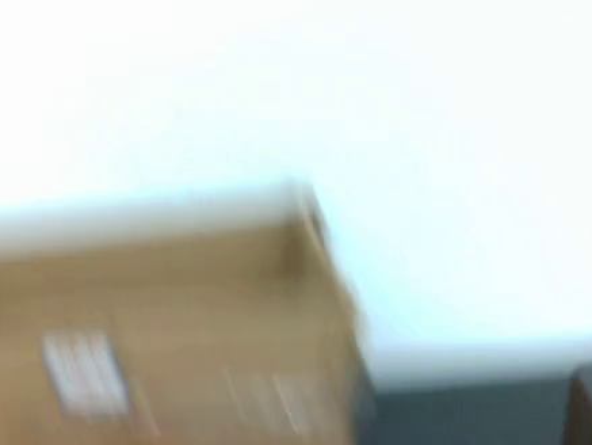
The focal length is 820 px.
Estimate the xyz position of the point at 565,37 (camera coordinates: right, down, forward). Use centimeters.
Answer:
(19.1, -13.1, 58.3)

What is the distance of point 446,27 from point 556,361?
0.31 m

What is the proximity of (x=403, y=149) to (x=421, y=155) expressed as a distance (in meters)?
0.01

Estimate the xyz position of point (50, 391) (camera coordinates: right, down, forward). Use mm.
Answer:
(-136, 94, 463)

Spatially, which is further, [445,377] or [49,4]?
[445,377]

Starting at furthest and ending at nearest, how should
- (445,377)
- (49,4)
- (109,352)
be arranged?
(445,377)
(49,4)
(109,352)

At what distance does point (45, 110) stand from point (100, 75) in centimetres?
4.9

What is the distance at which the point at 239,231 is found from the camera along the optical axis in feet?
2.03

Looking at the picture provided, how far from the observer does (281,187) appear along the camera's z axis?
626mm

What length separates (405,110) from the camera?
1.975ft

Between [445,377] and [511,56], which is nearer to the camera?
[511,56]

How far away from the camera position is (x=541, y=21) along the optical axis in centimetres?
57.7

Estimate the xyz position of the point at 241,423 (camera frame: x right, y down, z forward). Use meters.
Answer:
(-0.031, 0.117, 0.480)

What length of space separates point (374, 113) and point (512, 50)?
0.11 metres

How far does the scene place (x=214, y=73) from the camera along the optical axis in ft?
1.92

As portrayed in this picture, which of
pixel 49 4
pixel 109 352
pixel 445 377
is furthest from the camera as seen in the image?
pixel 445 377

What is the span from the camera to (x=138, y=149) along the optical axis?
1.993ft

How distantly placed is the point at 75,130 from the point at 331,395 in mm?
275

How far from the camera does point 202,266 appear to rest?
62.8 cm

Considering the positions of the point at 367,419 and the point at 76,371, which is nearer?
the point at 76,371

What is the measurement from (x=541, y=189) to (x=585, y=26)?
0.415ft

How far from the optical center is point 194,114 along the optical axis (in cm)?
59.7

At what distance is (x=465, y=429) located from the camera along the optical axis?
26.10 inches
